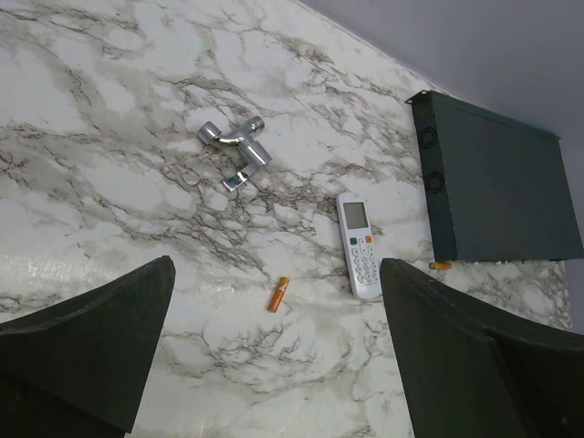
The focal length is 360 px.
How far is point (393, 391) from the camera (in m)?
0.485
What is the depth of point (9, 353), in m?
0.063
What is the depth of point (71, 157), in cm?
34.6
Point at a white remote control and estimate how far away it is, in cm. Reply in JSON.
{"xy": [356, 230], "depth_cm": 48.3}
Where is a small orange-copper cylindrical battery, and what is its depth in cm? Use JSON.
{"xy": [278, 294], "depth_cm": 42.0}
